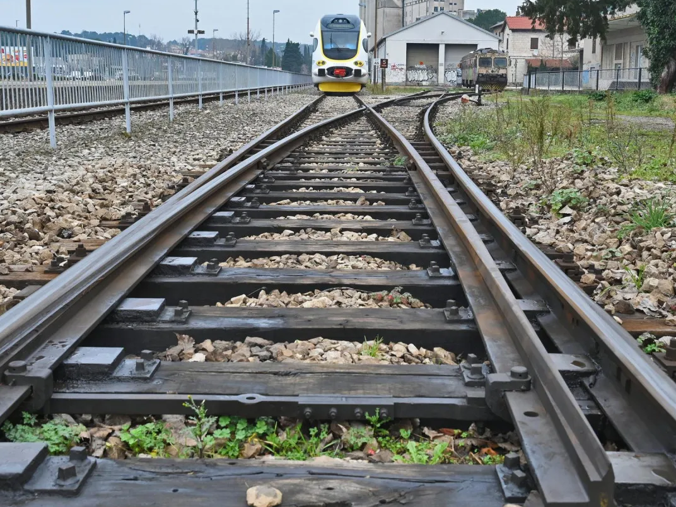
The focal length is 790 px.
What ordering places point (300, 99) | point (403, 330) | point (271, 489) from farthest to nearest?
point (300, 99) > point (403, 330) > point (271, 489)

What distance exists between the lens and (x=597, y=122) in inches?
539

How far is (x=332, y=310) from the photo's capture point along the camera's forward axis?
2.90 meters

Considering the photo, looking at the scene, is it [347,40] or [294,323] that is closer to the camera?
[294,323]

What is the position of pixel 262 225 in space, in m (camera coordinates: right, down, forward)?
(-0.43, -0.16, 4.47)

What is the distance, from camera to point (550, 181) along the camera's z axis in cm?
664

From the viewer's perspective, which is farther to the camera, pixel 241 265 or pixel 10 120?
pixel 10 120

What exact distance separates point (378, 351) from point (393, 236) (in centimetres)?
185

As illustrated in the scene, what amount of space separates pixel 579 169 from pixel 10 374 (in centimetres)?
587

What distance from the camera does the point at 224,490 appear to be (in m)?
1.68

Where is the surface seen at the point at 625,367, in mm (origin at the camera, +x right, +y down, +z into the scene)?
(750, 299, 2063)

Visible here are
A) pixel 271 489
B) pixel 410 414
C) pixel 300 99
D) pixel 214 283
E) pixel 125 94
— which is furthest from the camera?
pixel 300 99

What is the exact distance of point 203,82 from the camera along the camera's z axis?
17.6m

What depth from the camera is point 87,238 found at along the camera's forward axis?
13.4 ft

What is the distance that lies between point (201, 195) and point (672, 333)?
2.83 meters

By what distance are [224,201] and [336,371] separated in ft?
9.15

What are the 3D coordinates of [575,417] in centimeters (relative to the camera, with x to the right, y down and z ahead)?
(53, 36, 175)

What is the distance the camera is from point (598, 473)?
1563 mm

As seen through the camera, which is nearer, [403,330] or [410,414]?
[410,414]

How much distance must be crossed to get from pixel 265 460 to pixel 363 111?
1600 centimetres

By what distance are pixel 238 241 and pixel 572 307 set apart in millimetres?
1938

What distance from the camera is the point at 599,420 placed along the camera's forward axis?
2027 millimetres

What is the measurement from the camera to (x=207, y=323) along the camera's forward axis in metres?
2.76
